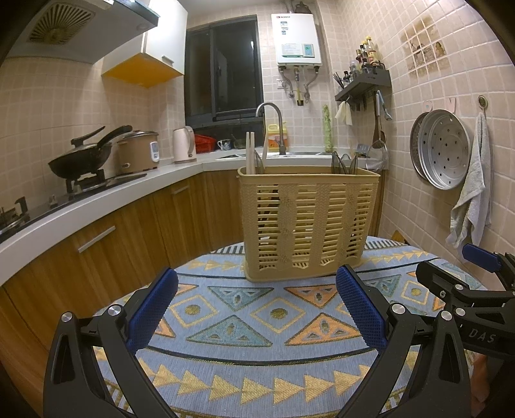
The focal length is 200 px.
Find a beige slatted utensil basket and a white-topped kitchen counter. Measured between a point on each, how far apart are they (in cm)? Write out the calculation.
Beige slatted utensil basket: at (307, 225), depth: about 23.8 cm
White-topped kitchen counter: at (97, 199), depth: about 37.0 cm
Offset in the image plane: about 46.2 cm
Depth offset = 37.0 - 23.8 = 13.2 cm
Straight-line distance = sqrt(offset in the image plane^2 + depth offset^2) = sqrt(46.2^2 + 13.2^2) = 48.0 cm
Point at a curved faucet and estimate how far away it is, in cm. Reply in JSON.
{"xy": [281, 128], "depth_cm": 130.9}
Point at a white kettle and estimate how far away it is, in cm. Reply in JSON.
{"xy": [184, 145], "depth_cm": 116.2}
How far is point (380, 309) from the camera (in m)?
0.063
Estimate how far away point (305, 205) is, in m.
0.229
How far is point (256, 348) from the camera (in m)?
0.164
